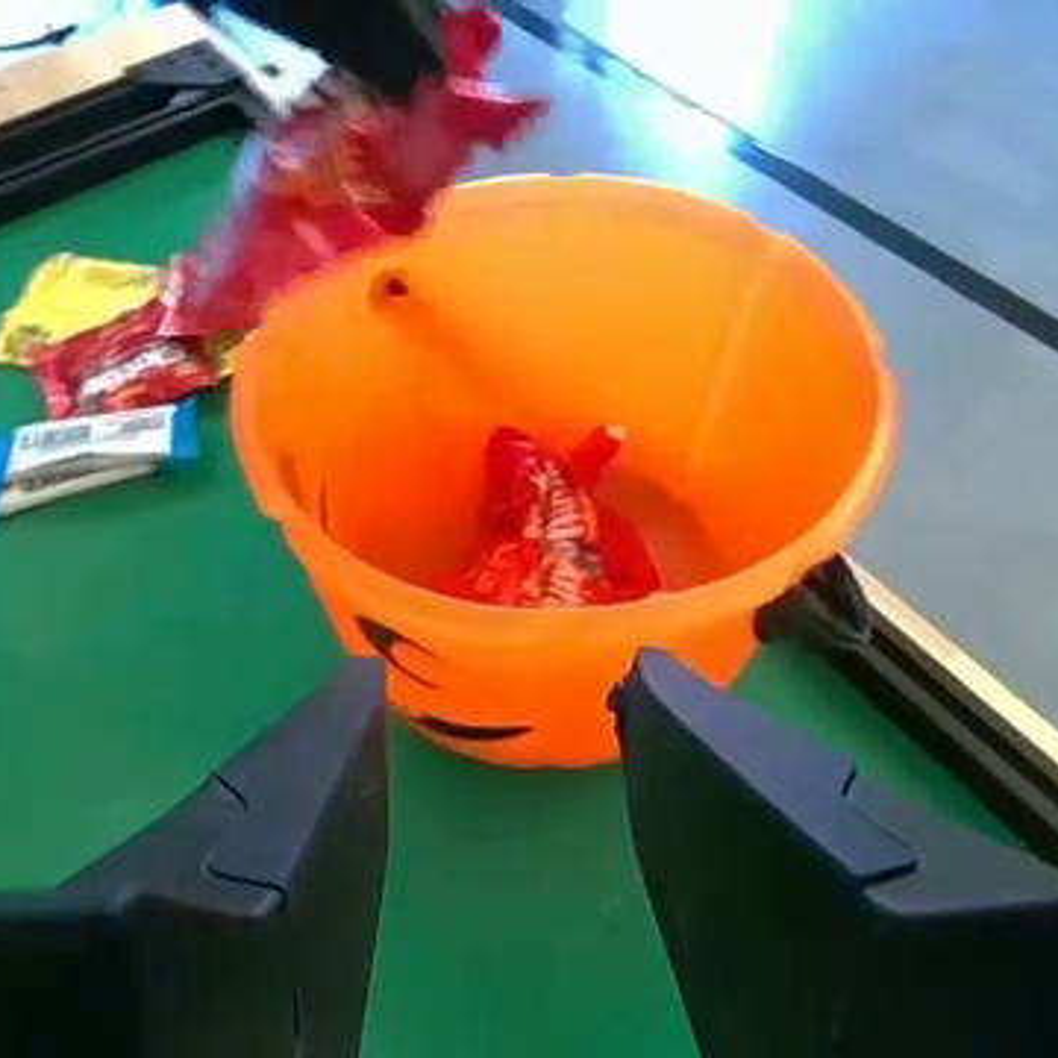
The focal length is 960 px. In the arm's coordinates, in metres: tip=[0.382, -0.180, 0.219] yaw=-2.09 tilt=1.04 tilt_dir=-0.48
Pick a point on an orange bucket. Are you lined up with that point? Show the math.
Orange bucket: at (595, 304)
Going straight down, the gripper lands at: (516, 1057)
Gap right in the picture ≈ 0.041 m
Gap up in the picture ≈ 0.222 m
Picture right, in the arm's axes = (cos(yaw), sin(yaw)) = (cos(-2.09), sin(-2.09)) = (-0.496, -0.868)
Picture up, in the arm's axes = (-sin(yaw), cos(yaw)) = (0.868, -0.496)
Move = gap right * picture right + gap up * picture up = 0.041 * (-0.496, -0.868) + 0.222 * (0.868, -0.496) = (0.172, -0.146) m
Goal = tip + move = (0.382, -0.180) + (0.172, -0.146) = (0.554, -0.326) m
Distance to move = sqrt(0.172^2 + (-0.146)^2) = 0.226 m
Lined up (within 0.02 m)? 0.226 >= 0.02, so no
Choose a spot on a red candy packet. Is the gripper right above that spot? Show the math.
Red candy packet: at (562, 556)
Going straight down, the gripper lands at: (516, 1057)
Gap right in the picture ≈ 0.027 m
Gap up in the picture ≈ 0.159 m
Picture right, in the arm's axes = (cos(yaw), sin(yaw)) = (cos(-2.09), sin(-2.09)) = (-0.496, -0.868)
Picture up, in the arm's axes = (-sin(yaw), cos(yaw)) = (0.868, -0.496)
Move = gap right * picture right + gap up * picture up = 0.027 * (-0.496, -0.868) + 0.159 * (0.868, -0.496) = (0.125, -0.102) m
Goal = tip + move = (0.382, -0.180) + (0.125, -0.102) = (0.507, -0.282) m
Distance to move = sqrt(0.125^2 + (-0.102)^2) = 0.161 m
Lined up (within 0.02 m)? 0.161 >= 0.02, so no
